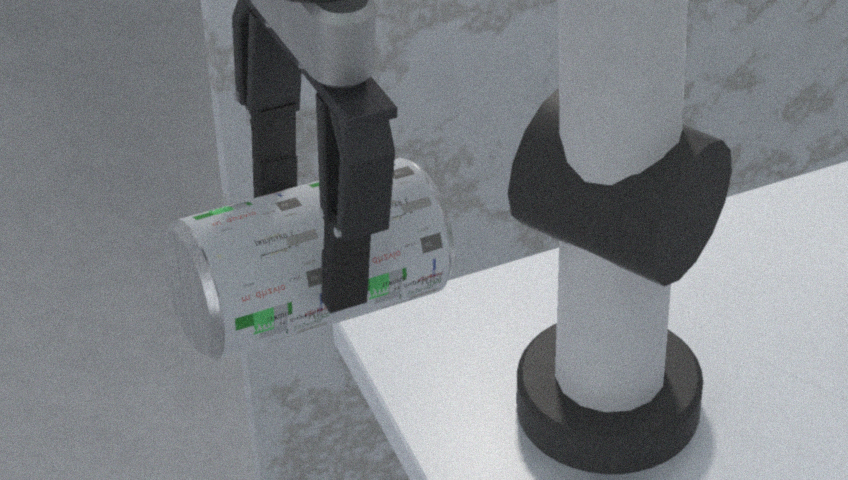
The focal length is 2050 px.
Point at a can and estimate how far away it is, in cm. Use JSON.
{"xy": [277, 264], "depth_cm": 91.0}
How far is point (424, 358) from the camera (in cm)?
139.6
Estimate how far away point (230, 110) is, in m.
1.558
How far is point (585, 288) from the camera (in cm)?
124.4
